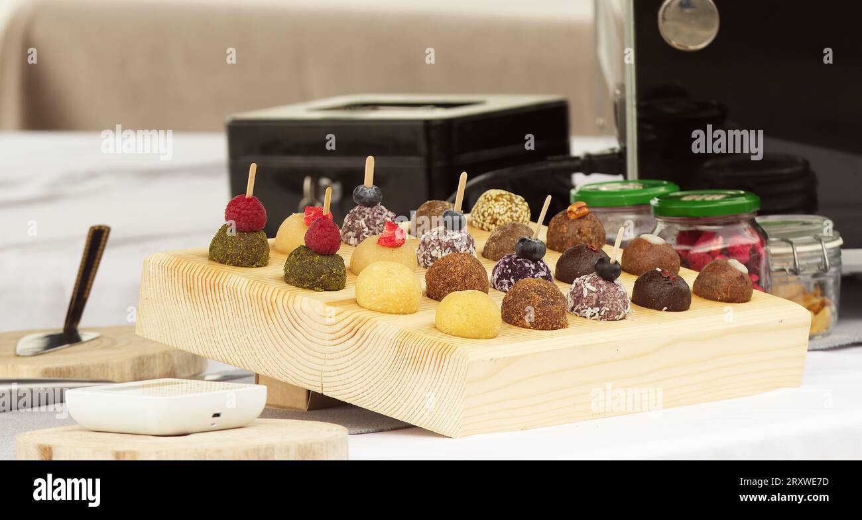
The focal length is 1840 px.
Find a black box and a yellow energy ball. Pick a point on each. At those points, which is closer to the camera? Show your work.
Black box: at (393, 143), depth ≈ 154.5 cm
Yellow energy ball: at (468, 315), depth ≈ 105.7 cm
Depths: 105.7 < 154.5
Closer to the camera: yellow energy ball
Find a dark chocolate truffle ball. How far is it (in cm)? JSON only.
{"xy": [535, 305], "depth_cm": 108.3}
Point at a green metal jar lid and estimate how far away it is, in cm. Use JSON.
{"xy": [705, 203], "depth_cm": 124.3}
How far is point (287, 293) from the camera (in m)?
1.130
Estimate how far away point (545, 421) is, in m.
1.066
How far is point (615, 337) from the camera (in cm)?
107.7
